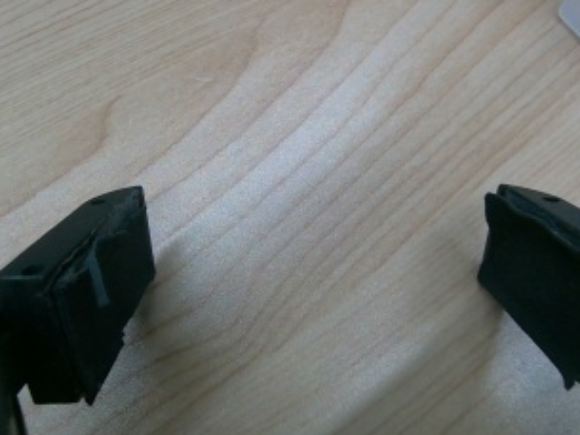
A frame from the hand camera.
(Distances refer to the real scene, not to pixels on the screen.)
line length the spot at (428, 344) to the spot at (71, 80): 122mm.
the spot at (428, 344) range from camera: 92mm.
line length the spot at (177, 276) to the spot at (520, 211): 74mm.
